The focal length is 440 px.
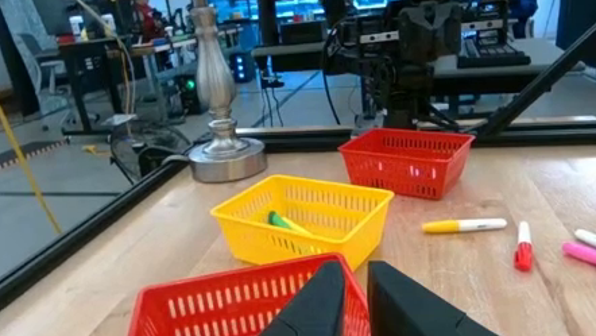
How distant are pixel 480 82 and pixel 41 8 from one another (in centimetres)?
408.7

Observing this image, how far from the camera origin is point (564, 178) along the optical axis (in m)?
0.56

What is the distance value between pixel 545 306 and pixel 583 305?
0.095ft

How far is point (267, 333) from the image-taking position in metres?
0.07

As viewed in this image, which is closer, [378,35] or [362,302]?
[362,302]

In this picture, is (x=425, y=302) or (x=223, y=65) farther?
(x=223, y=65)

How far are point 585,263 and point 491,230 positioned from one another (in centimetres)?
9.5

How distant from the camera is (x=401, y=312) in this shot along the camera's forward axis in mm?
75

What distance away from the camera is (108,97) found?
13.767ft

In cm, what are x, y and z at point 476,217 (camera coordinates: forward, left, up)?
(48.6, -20.2, -5.7)

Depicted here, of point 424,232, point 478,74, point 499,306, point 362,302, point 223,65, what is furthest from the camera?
point 478,74

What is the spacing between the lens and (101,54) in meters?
3.85

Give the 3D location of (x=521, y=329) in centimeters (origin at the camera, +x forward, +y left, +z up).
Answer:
(31.3, -16.7, -12.1)

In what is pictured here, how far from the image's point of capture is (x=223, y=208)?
17.49 inches

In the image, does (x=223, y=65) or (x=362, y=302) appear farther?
(x=223, y=65)

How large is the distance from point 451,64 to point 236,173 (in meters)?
0.65

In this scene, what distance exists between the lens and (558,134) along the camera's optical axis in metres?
0.68

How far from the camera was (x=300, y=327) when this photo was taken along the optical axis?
69 millimetres

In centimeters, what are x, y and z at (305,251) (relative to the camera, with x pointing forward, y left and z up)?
(38.0, -0.7, -7.4)

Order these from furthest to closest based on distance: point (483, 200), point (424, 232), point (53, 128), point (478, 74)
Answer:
point (53, 128), point (478, 74), point (483, 200), point (424, 232)

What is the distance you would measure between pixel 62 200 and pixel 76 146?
1.44m

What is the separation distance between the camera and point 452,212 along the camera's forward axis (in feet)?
1.66

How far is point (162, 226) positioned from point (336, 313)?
1.682 ft
